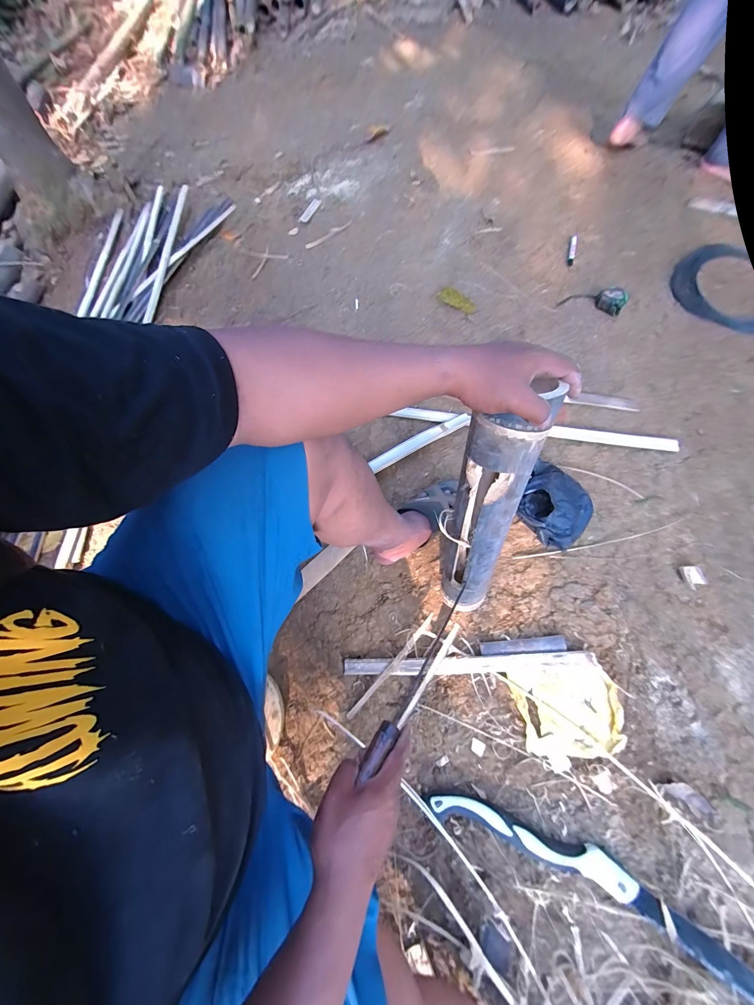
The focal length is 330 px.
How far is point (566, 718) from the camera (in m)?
0.602
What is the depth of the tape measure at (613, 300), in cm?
98.4
